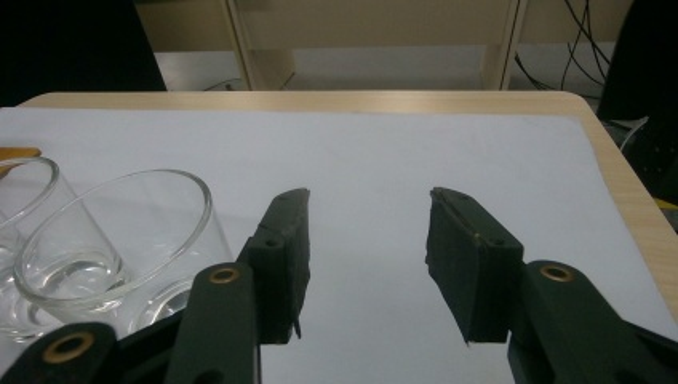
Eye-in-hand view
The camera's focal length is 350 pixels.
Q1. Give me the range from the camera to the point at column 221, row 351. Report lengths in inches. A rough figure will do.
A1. 2 inches

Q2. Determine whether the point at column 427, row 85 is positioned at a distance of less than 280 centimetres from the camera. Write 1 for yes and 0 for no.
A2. 1

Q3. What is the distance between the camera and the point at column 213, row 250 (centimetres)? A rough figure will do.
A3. 14 centimetres

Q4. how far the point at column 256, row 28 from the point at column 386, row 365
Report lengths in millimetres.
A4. 1710 millimetres

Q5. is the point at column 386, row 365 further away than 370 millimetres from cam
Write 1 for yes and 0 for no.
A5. 0

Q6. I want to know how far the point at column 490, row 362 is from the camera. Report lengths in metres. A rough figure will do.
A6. 0.17 metres

